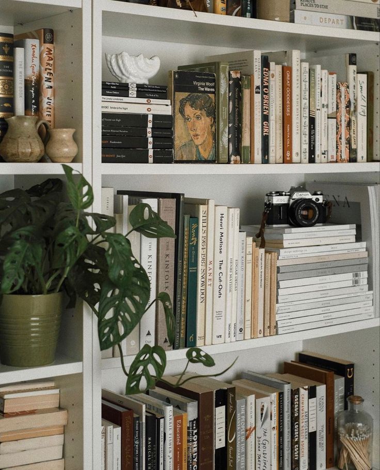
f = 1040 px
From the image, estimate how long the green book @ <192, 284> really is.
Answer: ~28 centimeters
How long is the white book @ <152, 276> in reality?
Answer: ~30 centimeters
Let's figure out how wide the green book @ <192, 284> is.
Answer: ~2 centimeters
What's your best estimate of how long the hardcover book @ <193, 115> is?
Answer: ~19 centimeters
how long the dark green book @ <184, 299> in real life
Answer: ~28 centimeters
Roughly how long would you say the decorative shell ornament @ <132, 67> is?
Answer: ~10 centimeters
